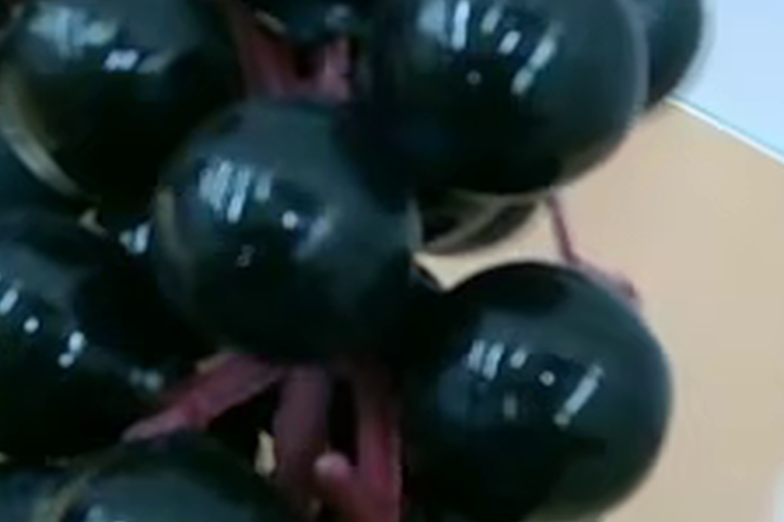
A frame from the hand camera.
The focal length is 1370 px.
Operator: Tell me how wide one of the grapes is.
Robot: 0.02 m.
